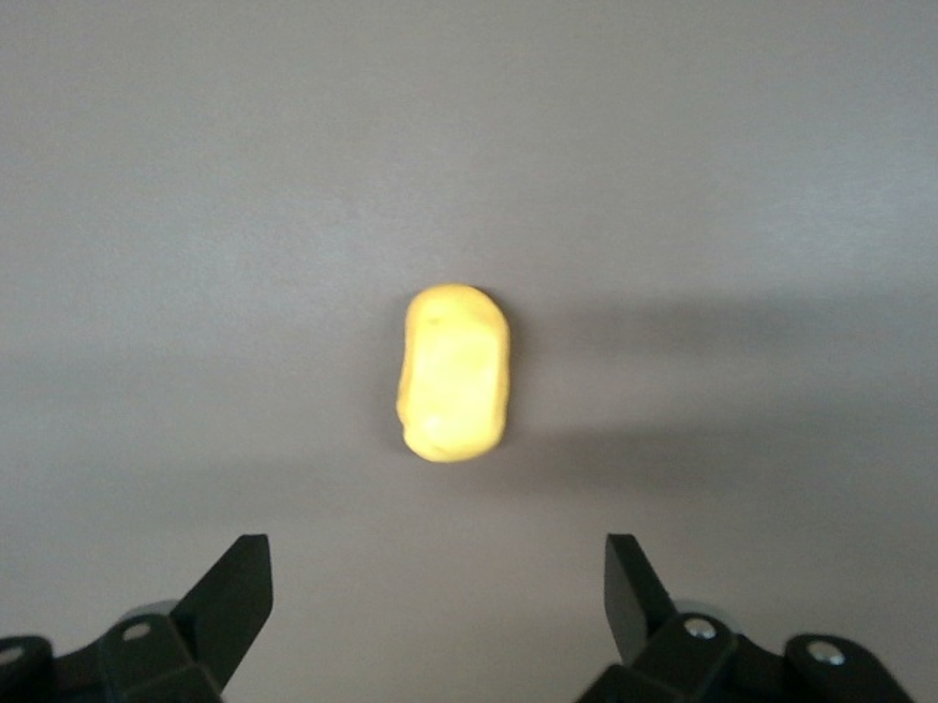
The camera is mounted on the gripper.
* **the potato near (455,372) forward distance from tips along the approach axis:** 11.6 centimeters
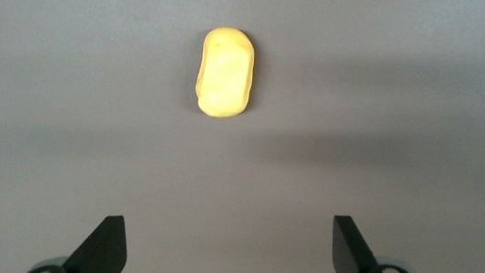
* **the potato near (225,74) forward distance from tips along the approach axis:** 18.5 centimeters
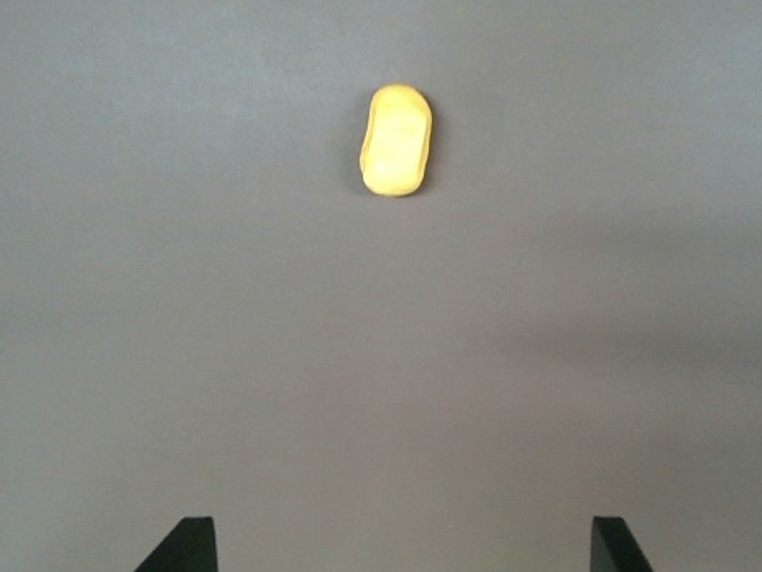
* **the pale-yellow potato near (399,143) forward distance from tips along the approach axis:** 38.6 centimeters
